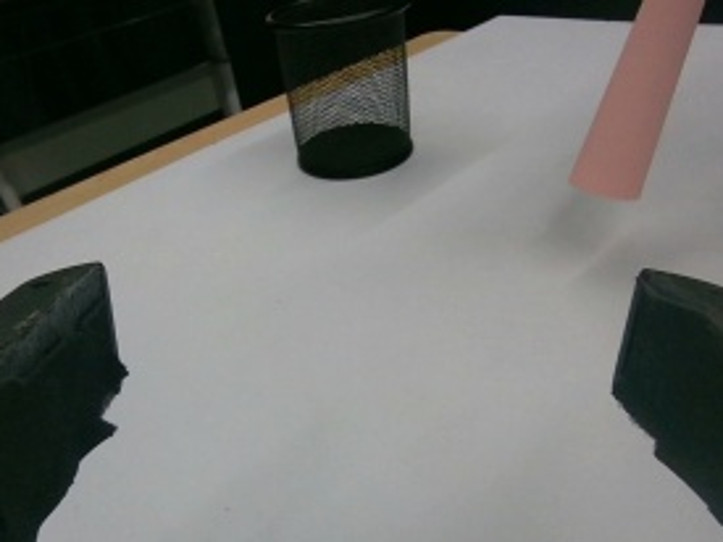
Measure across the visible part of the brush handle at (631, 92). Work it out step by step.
Actual span ≈ 2.4 cm
Endpoints: (609, 84), (668, 105)
Span in the image = √((668 - 609)² + (105 - 84)²) = 63 px
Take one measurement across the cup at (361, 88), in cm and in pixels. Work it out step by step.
Actual span ≈ 7.7 cm
Endpoints: (289, 90), (407, 87)
Span in the image = √((407 - 289)² + (90 - 87)²) = 118 px
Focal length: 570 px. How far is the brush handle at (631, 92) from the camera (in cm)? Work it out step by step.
Distance = focal length · actual span / span in the image = 570 · 2.4 / 63 = 21.7 cm
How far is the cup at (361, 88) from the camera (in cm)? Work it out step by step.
Distance = focal length · actual span / span in the image = 570 · 7.7 / 118 = 37.2 cm
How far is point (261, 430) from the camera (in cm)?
22.2
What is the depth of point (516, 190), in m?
0.339
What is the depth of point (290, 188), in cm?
38.8
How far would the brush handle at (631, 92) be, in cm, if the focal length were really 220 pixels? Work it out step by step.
Distance = focal length · actual span / span in the image = 220 · 2.4 / 63 = 8.4 cm
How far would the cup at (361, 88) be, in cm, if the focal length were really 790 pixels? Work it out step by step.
Distance = focal length · actual span / span in the image = 790 · 7.7 / 118 = 51.6 cm
